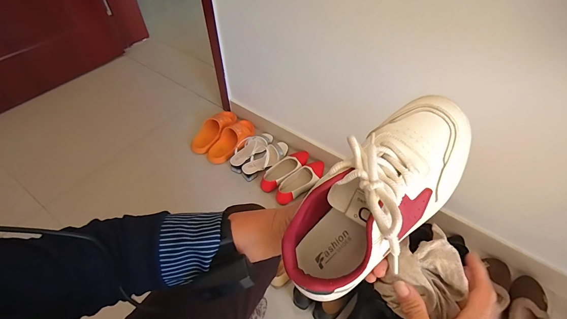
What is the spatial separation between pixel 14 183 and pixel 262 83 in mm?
1068

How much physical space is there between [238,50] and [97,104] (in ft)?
2.329

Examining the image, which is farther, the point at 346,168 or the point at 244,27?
the point at 244,27

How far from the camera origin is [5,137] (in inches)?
49.08

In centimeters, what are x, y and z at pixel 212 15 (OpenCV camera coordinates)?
(-25.4, -51.6, 103.7)

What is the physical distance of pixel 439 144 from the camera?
0.932 feet

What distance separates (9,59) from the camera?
127.0 cm

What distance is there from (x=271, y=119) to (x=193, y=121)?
1.187ft

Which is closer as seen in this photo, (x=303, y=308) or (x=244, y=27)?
(x=303, y=308)

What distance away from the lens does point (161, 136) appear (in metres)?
1.293

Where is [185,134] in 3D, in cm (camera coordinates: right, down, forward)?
(-44.2, -11.1, 130.9)

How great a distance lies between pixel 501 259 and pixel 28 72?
6.772 ft

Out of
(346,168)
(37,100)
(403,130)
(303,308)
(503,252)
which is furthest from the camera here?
(37,100)

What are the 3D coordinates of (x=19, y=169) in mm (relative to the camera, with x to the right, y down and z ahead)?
(-1076, 42, 1179)

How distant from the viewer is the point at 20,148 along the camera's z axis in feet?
3.980

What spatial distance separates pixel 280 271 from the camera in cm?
85.9

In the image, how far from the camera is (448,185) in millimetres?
290

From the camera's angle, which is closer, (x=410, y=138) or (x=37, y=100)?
(x=410, y=138)

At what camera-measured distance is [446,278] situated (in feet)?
0.996

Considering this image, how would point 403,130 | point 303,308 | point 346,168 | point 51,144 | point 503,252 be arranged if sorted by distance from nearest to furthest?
1. point 346,168
2. point 403,130
3. point 303,308
4. point 503,252
5. point 51,144

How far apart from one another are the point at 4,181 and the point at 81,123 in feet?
1.150

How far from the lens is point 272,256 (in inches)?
14.82

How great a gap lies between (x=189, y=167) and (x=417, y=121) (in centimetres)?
115.4
